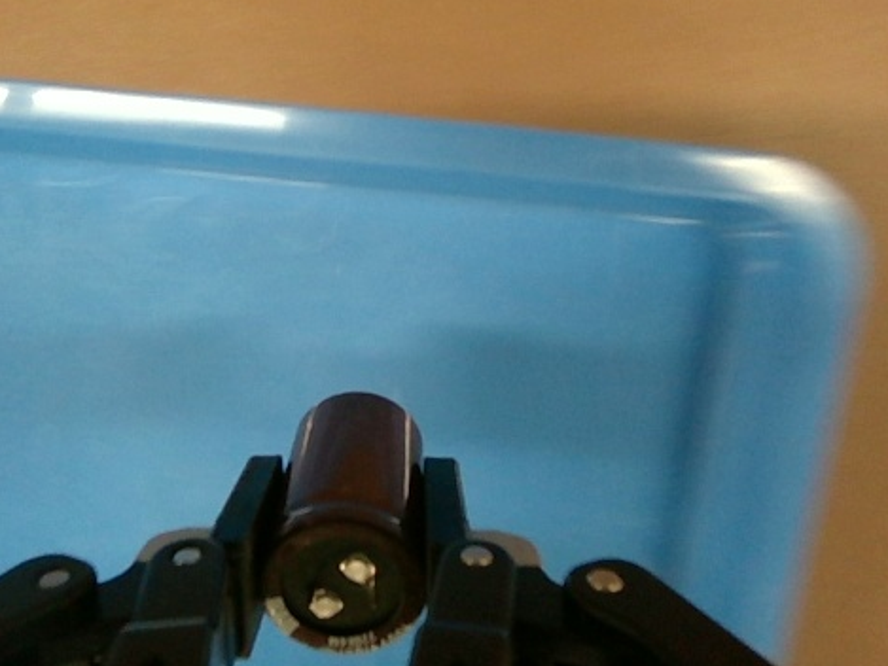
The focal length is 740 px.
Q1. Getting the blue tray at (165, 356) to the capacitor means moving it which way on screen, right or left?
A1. right

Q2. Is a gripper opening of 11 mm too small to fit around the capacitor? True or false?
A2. True

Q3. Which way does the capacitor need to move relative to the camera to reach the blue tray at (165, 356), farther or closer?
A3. farther

